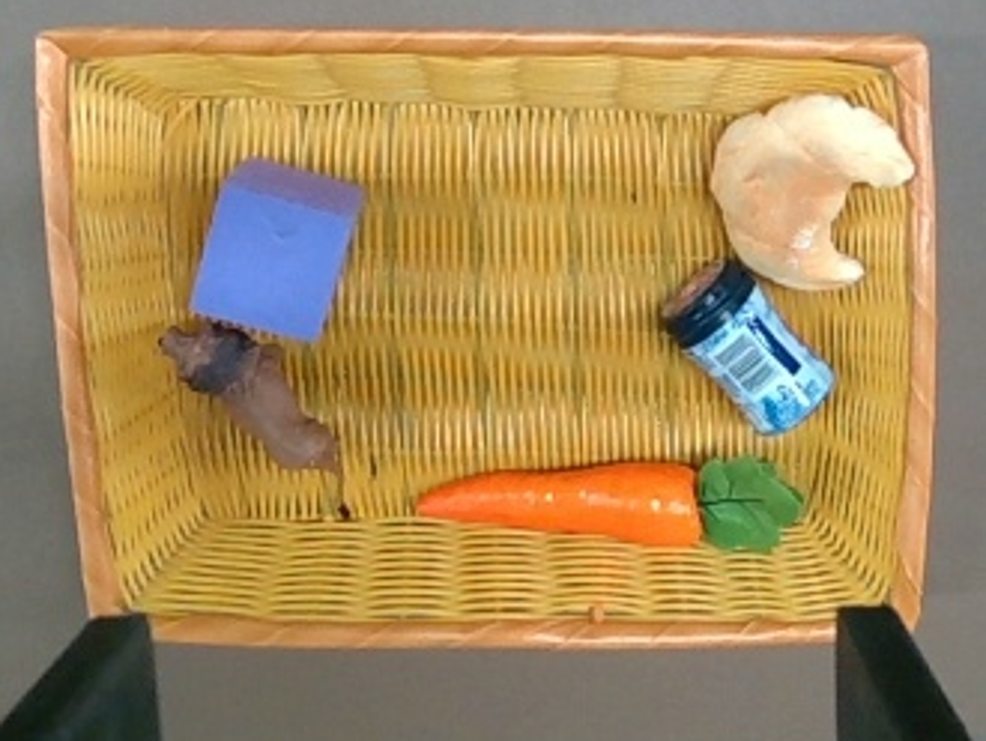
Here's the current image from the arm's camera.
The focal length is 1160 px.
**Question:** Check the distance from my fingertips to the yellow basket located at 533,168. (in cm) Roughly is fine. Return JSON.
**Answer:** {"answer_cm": 42}

